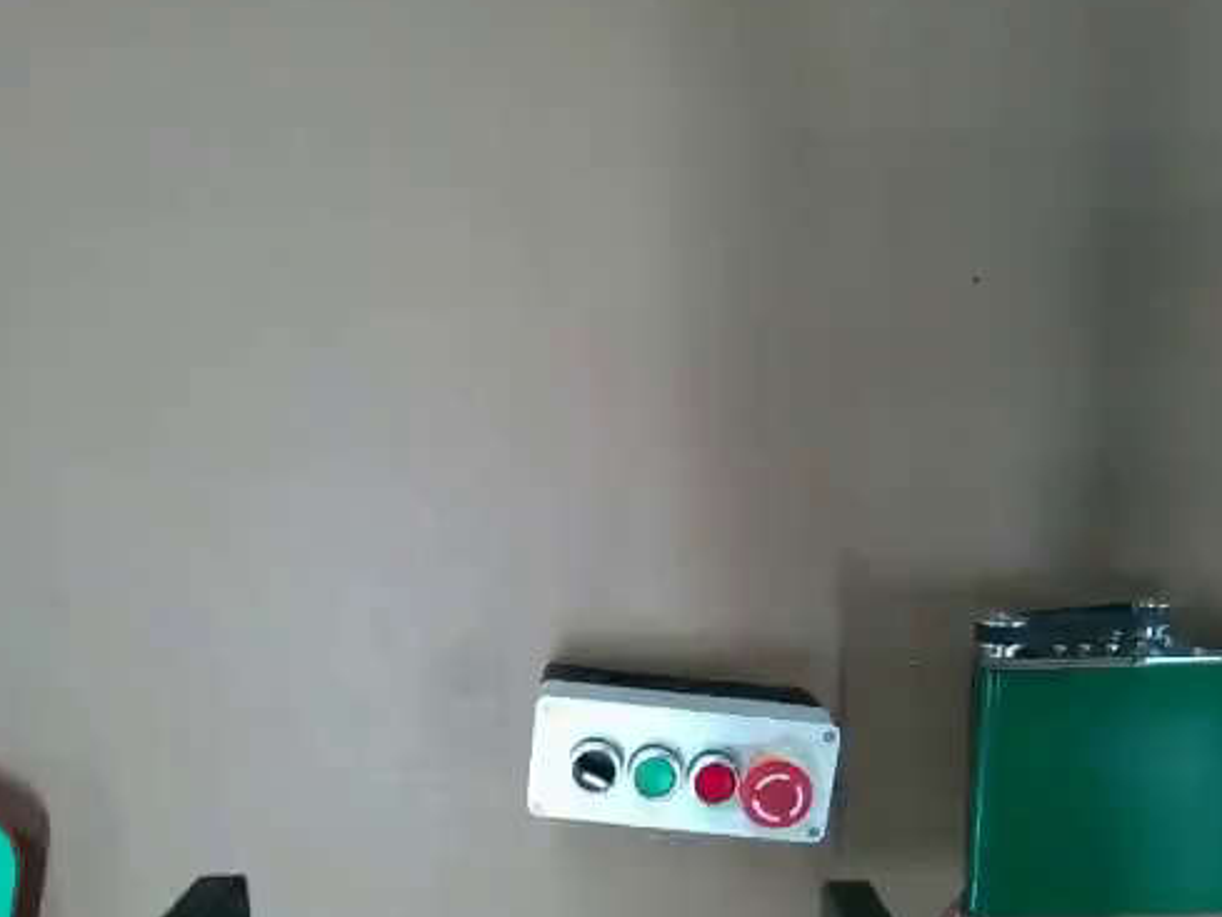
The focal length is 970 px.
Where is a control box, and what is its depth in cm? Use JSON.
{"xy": [653, 753], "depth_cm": 53.2}
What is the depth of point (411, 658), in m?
0.598
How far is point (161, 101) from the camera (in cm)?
53.7
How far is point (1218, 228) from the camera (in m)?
0.554
